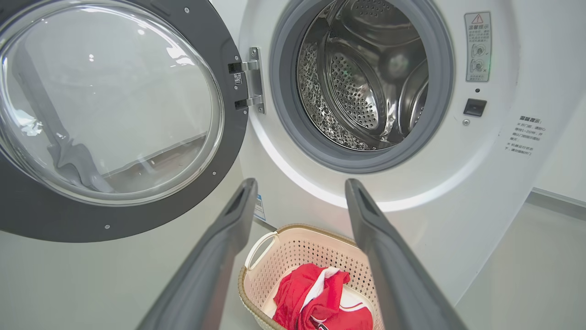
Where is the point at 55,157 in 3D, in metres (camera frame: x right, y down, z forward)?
(-0.269, -0.008, 0.245)

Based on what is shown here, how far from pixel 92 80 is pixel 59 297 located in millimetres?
594

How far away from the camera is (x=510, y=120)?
23.9cm

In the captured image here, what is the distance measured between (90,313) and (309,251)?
20.24 inches

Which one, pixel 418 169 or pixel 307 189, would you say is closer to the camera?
pixel 418 169

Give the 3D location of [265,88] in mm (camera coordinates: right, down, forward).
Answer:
(-51, -155, 458)

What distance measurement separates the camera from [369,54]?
615 millimetres

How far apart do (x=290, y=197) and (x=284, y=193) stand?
0.069 feet

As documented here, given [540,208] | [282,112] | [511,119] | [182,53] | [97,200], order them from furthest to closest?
[540,208] > [282,112] > [182,53] > [97,200] > [511,119]

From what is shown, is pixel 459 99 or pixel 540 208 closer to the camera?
pixel 459 99

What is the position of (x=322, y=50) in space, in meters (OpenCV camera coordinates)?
(0.091, -0.335, 0.654)

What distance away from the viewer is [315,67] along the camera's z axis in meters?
0.663

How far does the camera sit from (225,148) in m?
0.434

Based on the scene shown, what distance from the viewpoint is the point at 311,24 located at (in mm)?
404

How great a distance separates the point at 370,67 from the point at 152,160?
0.589 m

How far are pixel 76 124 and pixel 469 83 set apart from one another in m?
0.467

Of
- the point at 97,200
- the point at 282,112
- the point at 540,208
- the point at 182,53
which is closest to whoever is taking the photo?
the point at 97,200

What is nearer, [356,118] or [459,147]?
[459,147]

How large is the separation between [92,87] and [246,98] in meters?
0.243

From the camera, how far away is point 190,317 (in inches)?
2.01

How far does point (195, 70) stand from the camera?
0.328 metres

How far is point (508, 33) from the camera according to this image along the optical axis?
216 mm

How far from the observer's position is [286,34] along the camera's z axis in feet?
1.222
